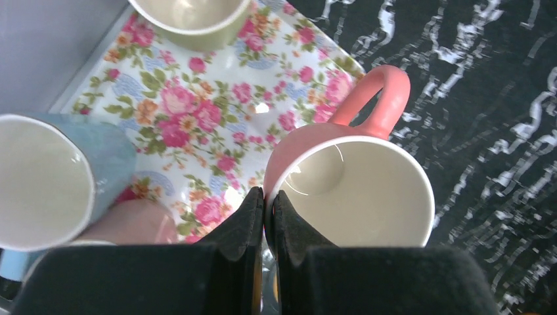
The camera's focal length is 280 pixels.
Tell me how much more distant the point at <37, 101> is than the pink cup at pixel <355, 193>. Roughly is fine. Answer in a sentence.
Compared with the pink cup at pixel <355, 193>, the point at <37, 101> is farther from the lens by 8 cm.
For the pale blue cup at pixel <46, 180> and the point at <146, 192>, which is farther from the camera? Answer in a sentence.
Looking at the pale blue cup at pixel <46, 180> and the point at <146, 192>, the one further back is the point at <146, 192>.
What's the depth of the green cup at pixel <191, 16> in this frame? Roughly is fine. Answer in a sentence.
From the viewpoint of this photo, the green cup at pixel <191, 16> is 25 cm away.
